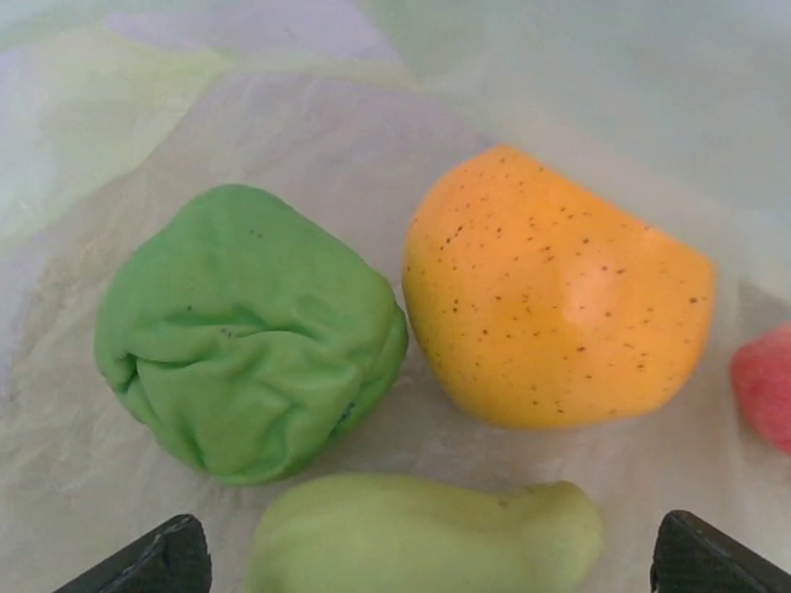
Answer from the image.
Suppose the robot spins its wrist half a turn around the camera's viewing axis. Would the orange fruit at pixel <551, 291> then appear right or left of the darker green fruit at pixel <249, 349>? Answer: left
Is this statement false or true: the darker green fruit at pixel <249, 349> is not to the right of the orange fruit at pixel <551, 291>? Answer: true
